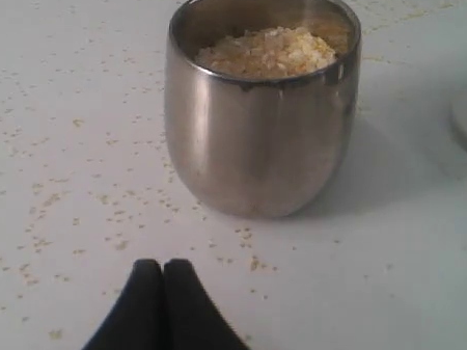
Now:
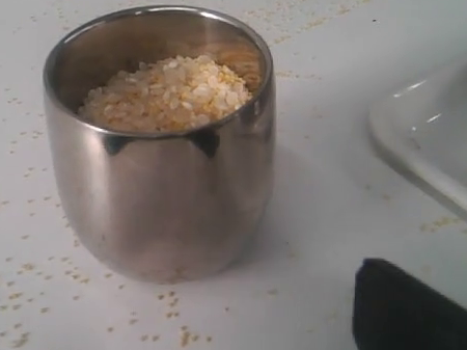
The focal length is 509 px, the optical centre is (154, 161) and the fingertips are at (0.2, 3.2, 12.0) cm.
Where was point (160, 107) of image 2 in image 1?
[258, 66]
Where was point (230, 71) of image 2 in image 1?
[323, 42]
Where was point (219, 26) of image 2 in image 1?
[318, 2]
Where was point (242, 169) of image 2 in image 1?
[321, 124]
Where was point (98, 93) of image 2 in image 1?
[206, 52]
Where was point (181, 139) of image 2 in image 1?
[273, 88]
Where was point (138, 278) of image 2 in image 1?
[220, 210]
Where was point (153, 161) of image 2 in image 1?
[248, 103]
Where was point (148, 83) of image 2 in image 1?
[250, 47]
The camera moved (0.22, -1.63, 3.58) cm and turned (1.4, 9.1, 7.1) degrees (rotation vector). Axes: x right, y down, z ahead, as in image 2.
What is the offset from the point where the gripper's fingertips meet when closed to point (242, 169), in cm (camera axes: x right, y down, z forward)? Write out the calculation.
In image 1: (321, 124)
Lens distortion: small
With the camera's turn undone = (321, 124) rotated by (-1.4, -9.1, -7.1) degrees = (230, 123)
Shift in y = 123 - 169 = -46 px
Pixels from centre = 123 - 161 = -38 px
Depth = (focal length * move down - pixels from centre * move ahead) / shift = (509 * (-1.63) - (-38) * 3.58) / (-46) = (-829.67 - (-136.04)) / (-46) = -693.63 / (-46) = 15.1 cm
Right of the camera = (x - centre x) * depth / focal length = (242 - 154) * 15.1 / 509 = 2.6 cm
Down from the camera = (y - centre y) * depth / focal length = (169 - 161) * 15.1 / 509 = 0.2 cm
From the fingertips = (right, down, depth) - fingertips = (2.6, 0.2, 15.1) - (0.2, 3.2, 12.0) = (2.4, -3.0, 3.1) cm
Between the fingers? no
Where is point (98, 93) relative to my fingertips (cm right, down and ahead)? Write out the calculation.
In image 1: (206, 52)
Lens distortion: small
With the camera's turn undone = (206, 52) rotated by (-1.4, -9.1, -7.1) degrees = (112, 65)
Shift in y = 65 - 93 = -28 px
Pixels from centre = 65 - 161 = -96 px
Depth = (focal length * move down - pixels from centre * move ahead) / shift = (509 * (-1.63) - (-96) * 3.58) / (-28) = (-829.67 - (-343.68)) / (-28) = -485.99 / (-28) = 17.4 cm
Right of the camera = (x - centre x) * depth / focal length = (98 - 154) * 17.4 / 509 = -1.9 cm
Down from the camera = (y - centre y) * depth / focal length = (93 - 161) * 17.4 / 509 = -2.3 cm
From the fingertips = (right, down, depth) - fingertips = (-1.9, -2.3, 17.4) - (0.2, 3.2, 12.0) = (-2.1, -5.5, 5.4) cm
Between the fingers? no
